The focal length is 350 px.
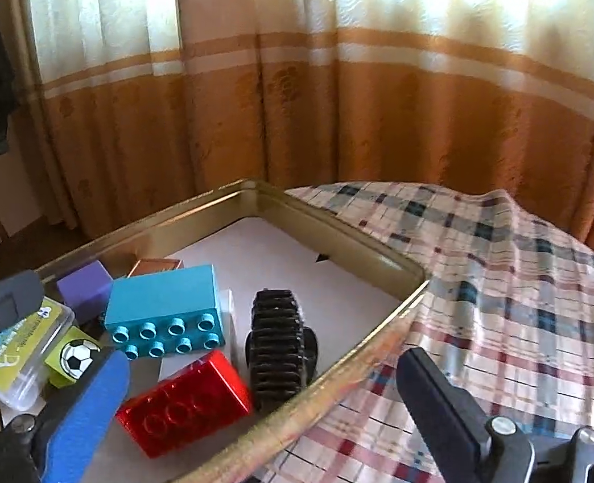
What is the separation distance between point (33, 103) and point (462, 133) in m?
1.500

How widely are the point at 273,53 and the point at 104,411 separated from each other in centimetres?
71.5

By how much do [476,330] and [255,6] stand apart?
688 mm

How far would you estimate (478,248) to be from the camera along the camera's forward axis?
320 mm

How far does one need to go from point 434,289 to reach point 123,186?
3.471ft

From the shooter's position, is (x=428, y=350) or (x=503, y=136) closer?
(x=428, y=350)

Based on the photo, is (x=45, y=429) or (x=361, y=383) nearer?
(x=45, y=429)

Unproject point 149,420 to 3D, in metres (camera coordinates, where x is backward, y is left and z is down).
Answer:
(-0.134, 0.065, 0.082)

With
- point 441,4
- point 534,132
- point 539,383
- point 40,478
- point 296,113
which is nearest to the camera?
point 40,478

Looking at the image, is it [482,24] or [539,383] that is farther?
[482,24]

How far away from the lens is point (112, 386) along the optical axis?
0.090 meters

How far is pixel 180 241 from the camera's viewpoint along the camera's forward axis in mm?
301

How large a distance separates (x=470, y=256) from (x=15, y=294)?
0.342 m

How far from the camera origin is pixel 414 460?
0.529 feet

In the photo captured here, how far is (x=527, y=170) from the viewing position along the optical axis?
0.558m

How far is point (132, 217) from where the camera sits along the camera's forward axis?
3.622ft

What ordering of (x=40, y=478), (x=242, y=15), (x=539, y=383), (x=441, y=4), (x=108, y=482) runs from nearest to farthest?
1. (x=40, y=478)
2. (x=108, y=482)
3. (x=539, y=383)
4. (x=441, y=4)
5. (x=242, y=15)

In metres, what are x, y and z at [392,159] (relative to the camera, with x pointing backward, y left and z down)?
(-0.669, -0.192, -0.163)

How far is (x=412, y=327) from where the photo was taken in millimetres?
245

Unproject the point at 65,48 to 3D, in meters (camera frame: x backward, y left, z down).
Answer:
(-0.879, 0.778, -0.689)

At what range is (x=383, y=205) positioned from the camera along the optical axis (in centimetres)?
37.8

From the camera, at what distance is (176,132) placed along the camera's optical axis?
2.743ft

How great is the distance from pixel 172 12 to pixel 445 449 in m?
0.896
